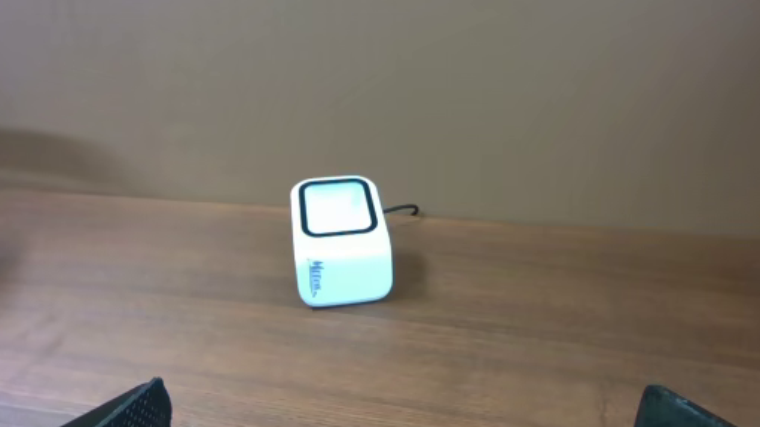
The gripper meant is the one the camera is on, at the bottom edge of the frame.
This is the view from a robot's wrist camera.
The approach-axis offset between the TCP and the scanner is 32.7 cm.
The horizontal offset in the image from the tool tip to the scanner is 5.9 cm left.
